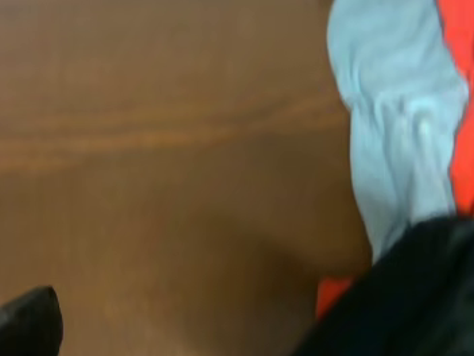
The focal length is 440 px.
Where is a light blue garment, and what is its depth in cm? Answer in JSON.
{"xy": [401, 85], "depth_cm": 34.8}
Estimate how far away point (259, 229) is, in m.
0.283
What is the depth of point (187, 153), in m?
0.321
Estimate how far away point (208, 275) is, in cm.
26.5
